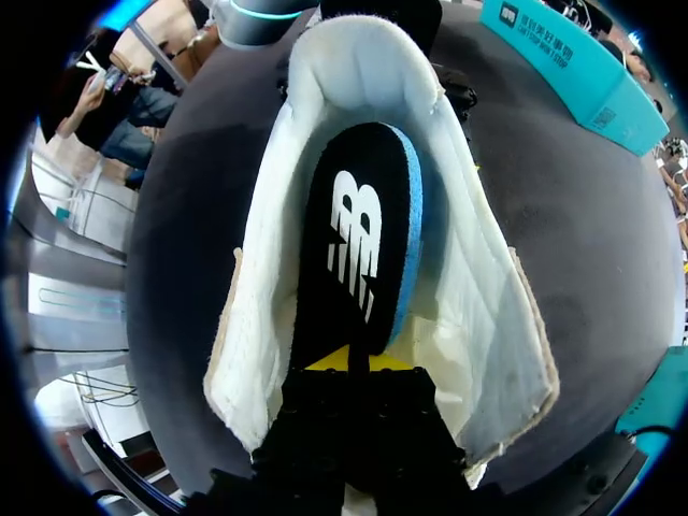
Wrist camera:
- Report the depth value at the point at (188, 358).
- 15.1 cm
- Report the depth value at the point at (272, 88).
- 19.8 cm
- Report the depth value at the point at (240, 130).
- 18.8 cm
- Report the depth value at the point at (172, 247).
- 17.4 cm
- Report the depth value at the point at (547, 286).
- 13.2 cm
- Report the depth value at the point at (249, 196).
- 17.0 cm
